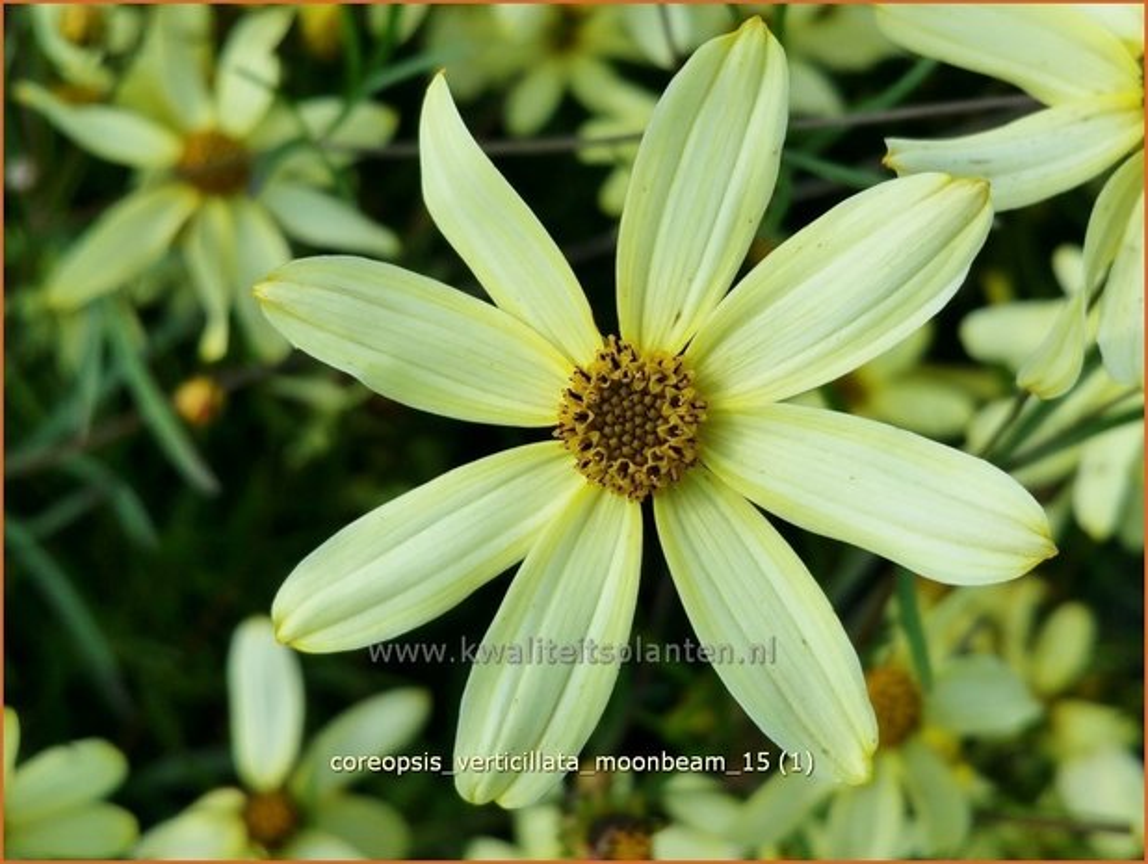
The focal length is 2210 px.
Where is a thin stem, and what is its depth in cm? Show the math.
Position in the image: (794, 125)
Opposite edges: (365, 153), (1033, 103)
Apparent size = √((1033 − 365)² + (153 − 103)²) = 670 px
Physical size ≈ 4.5 cm
Depth = focal length × physical size / apparent size = 2210 × 4.5 / 670 = 14.8 cm
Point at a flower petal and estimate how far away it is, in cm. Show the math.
Position in the image: (881, 491)
Opposite edges: (706, 428), (1052, 550)
Apparent size = √((1052 − 706)² + (550 − 428)²) = 367 px
Physical size ≈ 2.0 cm
Depth = focal length × physical size / apparent size = 2210 × 2.0 / 367 = 12.0 cm
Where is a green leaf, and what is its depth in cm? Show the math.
Position in the image: (158, 407)
Opposite edges: (108, 316), (205, 493)
Apparent size = √((205 − 108)² + (493 − 316)²) = 202 px
Physical size ≈ 1.5 cm
Depth = focal length × physical size / apparent size = 2210 × 1.5 / 202 = 16.4 cm
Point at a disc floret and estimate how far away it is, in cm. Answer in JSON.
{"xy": [632, 418], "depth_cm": 12.5}
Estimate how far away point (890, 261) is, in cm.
11.8
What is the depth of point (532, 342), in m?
0.125
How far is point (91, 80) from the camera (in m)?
0.184
